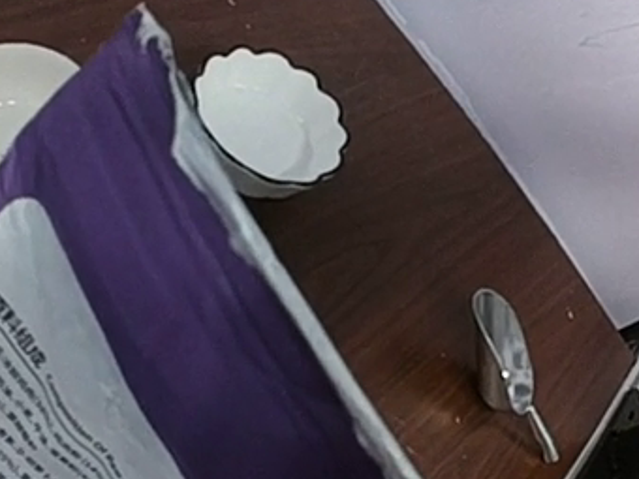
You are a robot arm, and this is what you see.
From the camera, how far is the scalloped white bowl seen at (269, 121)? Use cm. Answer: 53.9 centimetres
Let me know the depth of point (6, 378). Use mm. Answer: 137 millimetres
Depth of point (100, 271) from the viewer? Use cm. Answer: 11.6 centimetres
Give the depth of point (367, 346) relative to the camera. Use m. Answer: 0.493 metres
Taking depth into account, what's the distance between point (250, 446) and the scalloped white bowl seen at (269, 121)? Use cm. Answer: 46.1 centimetres
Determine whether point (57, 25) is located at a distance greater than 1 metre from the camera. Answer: no
